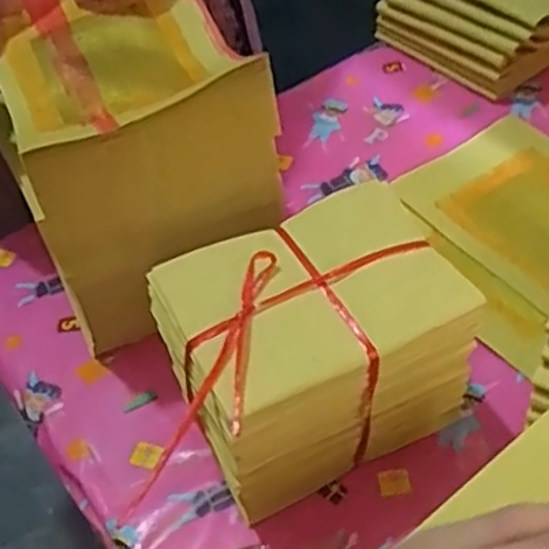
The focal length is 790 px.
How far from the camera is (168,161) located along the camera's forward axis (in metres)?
0.50

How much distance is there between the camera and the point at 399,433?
0.51 m

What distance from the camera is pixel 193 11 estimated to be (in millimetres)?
572

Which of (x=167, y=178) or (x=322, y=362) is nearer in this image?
(x=322, y=362)

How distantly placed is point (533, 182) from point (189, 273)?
13.43 inches

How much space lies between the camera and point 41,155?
477 mm

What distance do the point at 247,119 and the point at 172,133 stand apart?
4.8 centimetres

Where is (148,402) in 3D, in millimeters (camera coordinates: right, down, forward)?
(-92, 94, 579)

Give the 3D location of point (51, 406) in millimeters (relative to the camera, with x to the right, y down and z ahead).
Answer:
(-162, 97, 581)

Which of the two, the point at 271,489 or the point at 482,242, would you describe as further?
the point at 482,242

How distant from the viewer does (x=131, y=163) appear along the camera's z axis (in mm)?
488

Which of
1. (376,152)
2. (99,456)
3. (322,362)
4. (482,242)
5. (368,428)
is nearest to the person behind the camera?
(322,362)

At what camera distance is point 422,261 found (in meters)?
0.46

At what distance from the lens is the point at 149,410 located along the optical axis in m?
0.57

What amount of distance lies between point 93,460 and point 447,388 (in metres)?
0.25

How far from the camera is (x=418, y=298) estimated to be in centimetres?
44.3

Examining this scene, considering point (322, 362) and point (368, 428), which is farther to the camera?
point (368, 428)

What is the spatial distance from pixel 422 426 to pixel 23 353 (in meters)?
0.33

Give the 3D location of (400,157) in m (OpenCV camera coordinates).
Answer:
(0.113, -0.103, 0.715)

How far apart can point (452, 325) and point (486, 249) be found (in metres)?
0.22

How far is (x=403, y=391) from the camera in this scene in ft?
1.56

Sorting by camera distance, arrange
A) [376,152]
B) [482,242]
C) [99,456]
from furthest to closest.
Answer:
[376,152] > [482,242] > [99,456]

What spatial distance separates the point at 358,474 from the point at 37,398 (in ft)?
0.81
